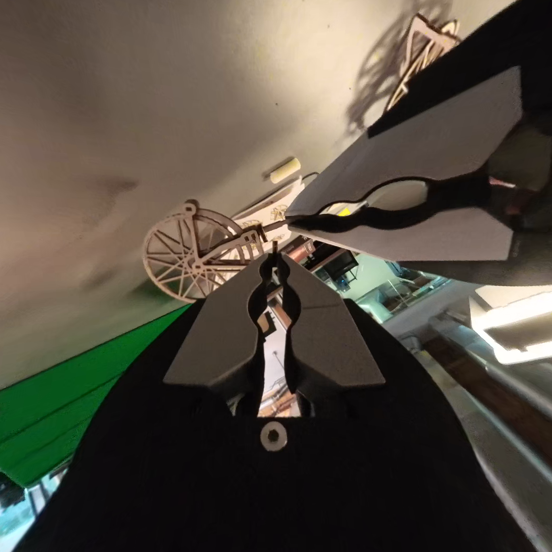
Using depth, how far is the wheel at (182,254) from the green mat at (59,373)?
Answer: Around 0.280 meters.
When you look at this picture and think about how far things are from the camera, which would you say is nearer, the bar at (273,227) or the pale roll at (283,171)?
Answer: The bar is closer.
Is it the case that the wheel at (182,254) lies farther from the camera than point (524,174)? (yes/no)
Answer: Yes
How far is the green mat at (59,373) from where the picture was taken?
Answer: Looks like 0.282 meters.
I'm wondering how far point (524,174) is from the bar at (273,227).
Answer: About 0.113 meters.
